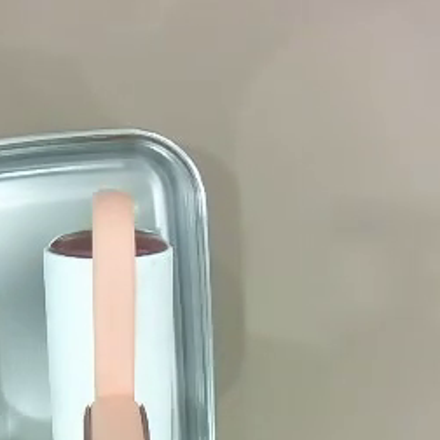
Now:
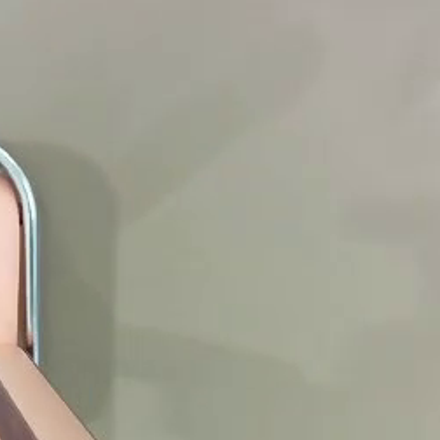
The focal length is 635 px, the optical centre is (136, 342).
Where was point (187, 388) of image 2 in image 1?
[307, 350]
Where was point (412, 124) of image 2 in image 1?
out of view
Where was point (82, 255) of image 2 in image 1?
[213, 241]
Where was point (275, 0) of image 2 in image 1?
[348, 15]
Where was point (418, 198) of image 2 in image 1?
out of view
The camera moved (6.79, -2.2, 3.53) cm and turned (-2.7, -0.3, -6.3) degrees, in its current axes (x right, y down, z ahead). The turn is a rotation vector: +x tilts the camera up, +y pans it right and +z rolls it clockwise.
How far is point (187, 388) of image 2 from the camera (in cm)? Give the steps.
Match in image 1: (307, 350)
Lens distortion: too large to triangulate
Estimated depth ≈ 28.9 cm
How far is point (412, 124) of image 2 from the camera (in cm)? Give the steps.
Match in image 1: out of view, so can't triangulate
Estimated depth ≈ 25.0 cm
